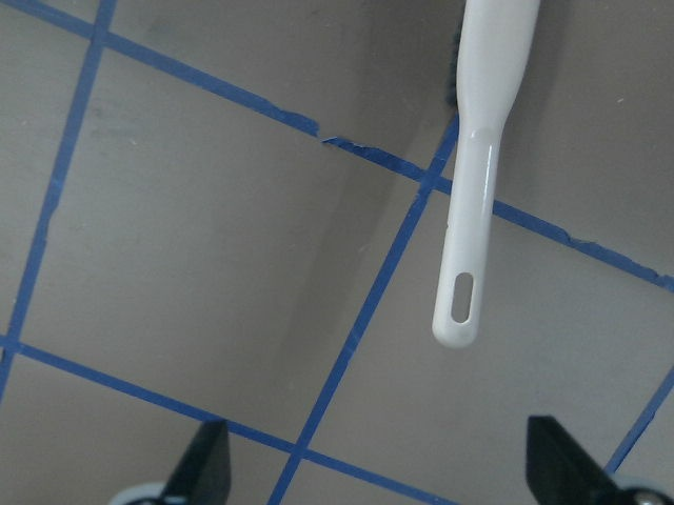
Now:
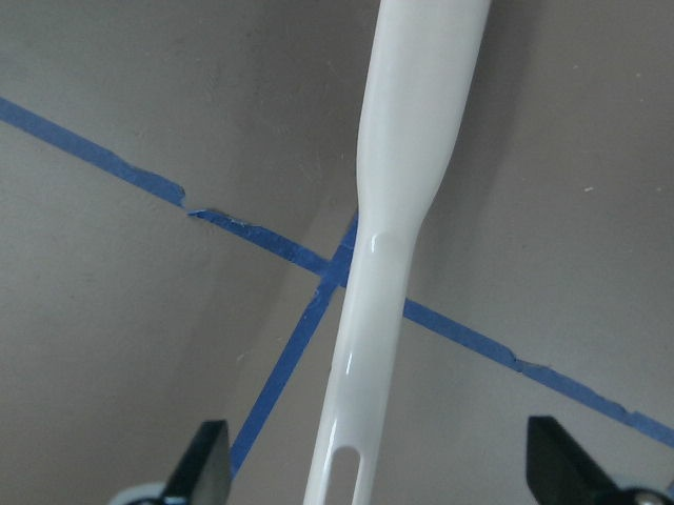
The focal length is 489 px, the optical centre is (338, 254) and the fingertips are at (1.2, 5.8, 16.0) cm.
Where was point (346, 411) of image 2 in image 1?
[462, 250]
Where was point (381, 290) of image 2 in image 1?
[480, 171]
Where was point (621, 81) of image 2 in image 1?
[642, 15]
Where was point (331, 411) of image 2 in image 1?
[452, 251]
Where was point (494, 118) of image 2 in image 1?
[547, 50]
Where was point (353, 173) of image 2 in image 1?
[442, 100]
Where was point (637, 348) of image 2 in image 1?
[663, 224]
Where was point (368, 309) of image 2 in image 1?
[471, 184]
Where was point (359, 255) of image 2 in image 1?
[463, 147]
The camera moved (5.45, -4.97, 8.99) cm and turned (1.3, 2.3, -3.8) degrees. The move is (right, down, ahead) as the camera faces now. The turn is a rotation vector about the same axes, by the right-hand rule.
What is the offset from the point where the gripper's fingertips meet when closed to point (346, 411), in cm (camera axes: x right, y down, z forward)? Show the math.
Match in image 1: (462, 250)
Lens distortion: small
Without the rotation = (462, 250) rotated by (-1.3, -2.3, 3.8) degrees = (441, 269)
Parallax in y = 269 - 411 = -142 px
Pixels from centre = 269 - 254 = 15 px
Depth = (focal length × move down - pixels from centre × move ahead) / parallax = (489 × (-4.97) - 15 × 8.99) / (-142) = (-2430.33 - 134.85) / (-142) = -2565.18 / (-142) = 18.1 cm
Right of the camera = (x - centre x) × depth / focal length = (346 - 338) × 18.1 / 489 = 0.3 cm
Down from the camera = (y - centre y) × depth / focal length = (411 - 254) × 18.1 / 489 = 5.8 cm
From the fingertips = (right, down, depth) - fingertips = (0.3, 5.8, 18.1) - (1.2, 5.8, 16.0) = (-0.9, 0.0, 2.1) cm
Between the fingers? no
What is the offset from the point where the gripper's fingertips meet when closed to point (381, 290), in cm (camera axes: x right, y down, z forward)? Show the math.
Match in image 1: (480, 171)
Lens distortion: small
Without the rotation = (480, 171) rotated by (-1.3, -2.3, 3.8) degrees = (463, 192)
Parallax in y = 192 - 290 = -98 px
Pixels from centre = 192 - 254 = -62 px
Depth = (focal length × move down - pixels from centre × move ahead) / parallax = (489 × (-4.97) - (-62) × 8.99) / (-98) = (-2430.33 - (-557.38)) / (-98) = -1872.95 / (-98) = 19.1 cm
Right of the camera = (x - centre x) × depth / focal length = (381 - 338) × 19.1 / 489 = 1.7 cm
Down from the camera = (y - centre y) × depth / focal length = (290 - 254) × 19.1 / 489 = 1.4 cm
From the fingertips = (right, down, depth) - fingertips = (1.7, 1.4, 19.1) - (1.2, 5.8, 16.0) = (0.5, -4.4, 3.1) cm
Between the fingers? no
